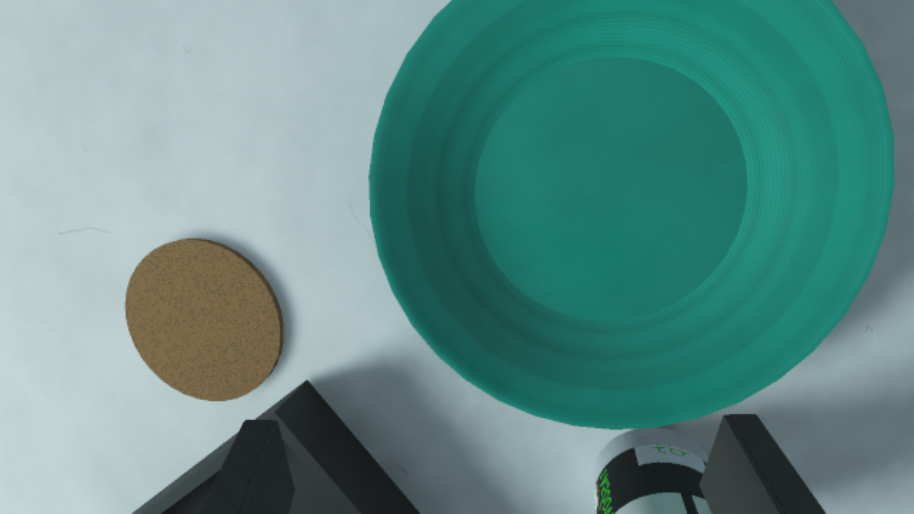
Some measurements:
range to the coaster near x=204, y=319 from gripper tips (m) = 0.223
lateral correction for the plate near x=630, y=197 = right
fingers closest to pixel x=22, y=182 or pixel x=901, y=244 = pixel x=901, y=244
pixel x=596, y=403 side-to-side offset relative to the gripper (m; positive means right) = 0.054
